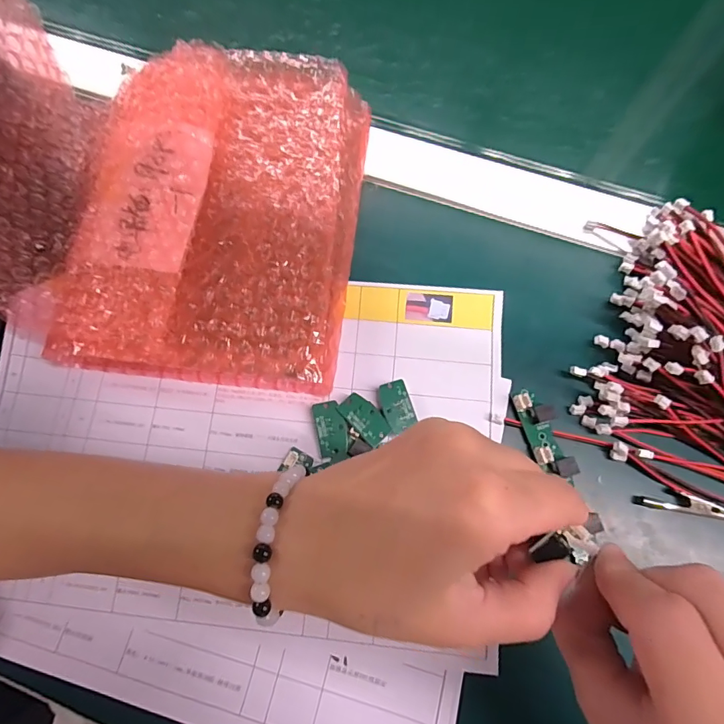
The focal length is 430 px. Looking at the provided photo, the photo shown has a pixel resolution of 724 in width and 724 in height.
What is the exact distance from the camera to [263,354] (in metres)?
0.233

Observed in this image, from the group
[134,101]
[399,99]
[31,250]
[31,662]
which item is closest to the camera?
[31,662]

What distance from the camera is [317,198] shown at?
26.0 cm

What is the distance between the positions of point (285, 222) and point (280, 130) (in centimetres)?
6.7

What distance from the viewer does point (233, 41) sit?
1.086 feet

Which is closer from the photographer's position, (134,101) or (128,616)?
(128,616)

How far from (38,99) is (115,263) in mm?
142

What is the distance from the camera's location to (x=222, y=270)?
0.813 feet

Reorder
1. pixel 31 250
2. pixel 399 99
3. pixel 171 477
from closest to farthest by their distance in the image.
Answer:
pixel 171 477 → pixel 31 250 → pixel 399 99

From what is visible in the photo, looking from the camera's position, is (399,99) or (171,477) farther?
(399,99)

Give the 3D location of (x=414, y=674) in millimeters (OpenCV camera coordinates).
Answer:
(26, 158, 212)

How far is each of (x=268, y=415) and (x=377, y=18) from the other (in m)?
0.317

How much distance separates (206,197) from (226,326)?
8.5 cm

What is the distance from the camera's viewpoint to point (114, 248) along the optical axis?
0.236m

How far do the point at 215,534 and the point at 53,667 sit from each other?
16.4 cm

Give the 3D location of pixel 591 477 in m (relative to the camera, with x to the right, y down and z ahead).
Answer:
(0.127, 0.065, 0.245)

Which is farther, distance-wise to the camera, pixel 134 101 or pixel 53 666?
pixel 134 101

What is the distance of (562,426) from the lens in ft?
0.824

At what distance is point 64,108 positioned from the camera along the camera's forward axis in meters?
0.295

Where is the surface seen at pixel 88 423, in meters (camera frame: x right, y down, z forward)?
(-0.161, 0.036, 0.241)

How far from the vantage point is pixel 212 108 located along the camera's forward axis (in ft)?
0.860

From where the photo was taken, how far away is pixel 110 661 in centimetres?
20.7

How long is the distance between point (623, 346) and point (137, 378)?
284 mm
